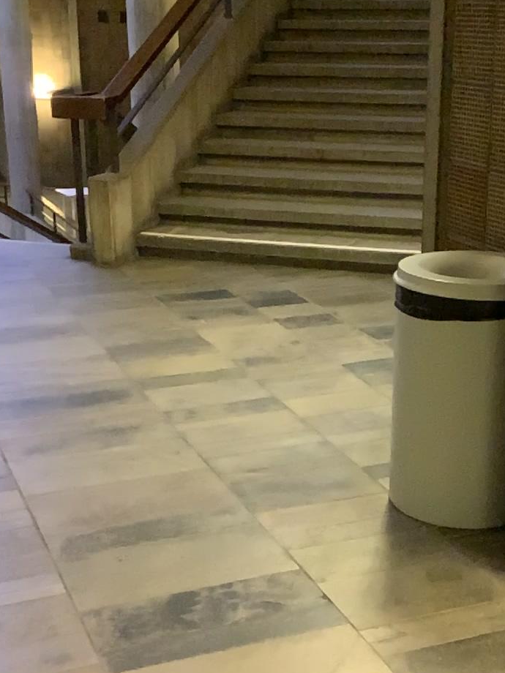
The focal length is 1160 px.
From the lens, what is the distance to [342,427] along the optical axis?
162 inches

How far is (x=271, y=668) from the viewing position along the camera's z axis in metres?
2.63

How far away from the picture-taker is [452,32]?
3.70 metres

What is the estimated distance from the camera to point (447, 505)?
10.9 ft

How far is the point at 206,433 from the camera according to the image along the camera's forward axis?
4043 mm

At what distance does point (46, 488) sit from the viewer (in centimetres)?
359

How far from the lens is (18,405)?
4.30 meters

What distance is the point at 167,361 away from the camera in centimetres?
481

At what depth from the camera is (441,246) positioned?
415 centimetres
